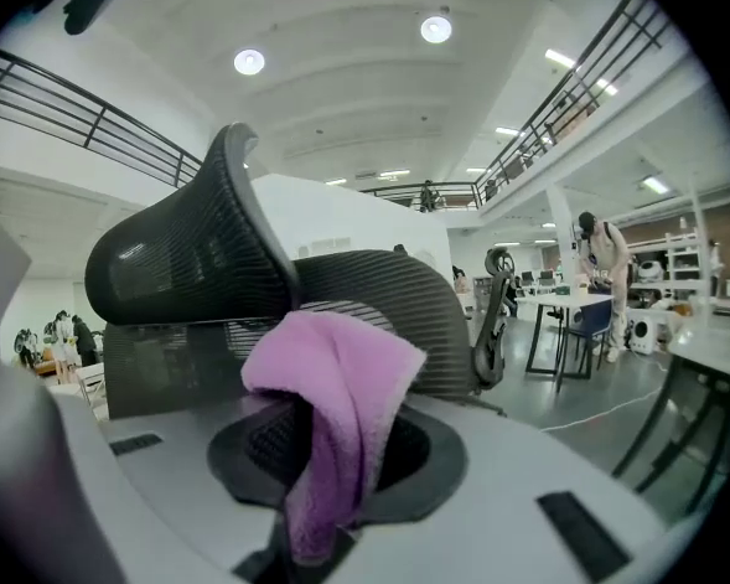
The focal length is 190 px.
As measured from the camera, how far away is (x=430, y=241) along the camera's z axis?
3.074m

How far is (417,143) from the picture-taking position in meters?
5.155

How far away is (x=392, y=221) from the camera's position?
3.030 metres

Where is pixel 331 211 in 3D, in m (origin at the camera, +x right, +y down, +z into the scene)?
(-0.555, -1.386, 3.026)

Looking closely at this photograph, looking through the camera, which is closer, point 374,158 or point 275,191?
point 275,191

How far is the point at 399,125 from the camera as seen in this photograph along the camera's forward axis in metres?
4.502

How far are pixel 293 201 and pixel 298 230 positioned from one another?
0.594 m

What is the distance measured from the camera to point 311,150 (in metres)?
5.177

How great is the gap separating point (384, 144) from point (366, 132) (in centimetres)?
80.2

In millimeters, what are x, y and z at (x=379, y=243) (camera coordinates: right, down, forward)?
(248, -788, 3009)

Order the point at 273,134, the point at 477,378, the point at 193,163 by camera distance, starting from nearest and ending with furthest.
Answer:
the point at 477,378, the point at 193,163, the point at 273,134

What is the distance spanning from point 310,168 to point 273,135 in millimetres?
1901

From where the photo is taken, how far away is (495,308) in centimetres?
86.8

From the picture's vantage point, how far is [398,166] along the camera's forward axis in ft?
20.720

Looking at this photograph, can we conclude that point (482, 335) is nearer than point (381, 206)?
Yes

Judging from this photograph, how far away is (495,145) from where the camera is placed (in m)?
4.581

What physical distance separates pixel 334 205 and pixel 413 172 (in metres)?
5.453
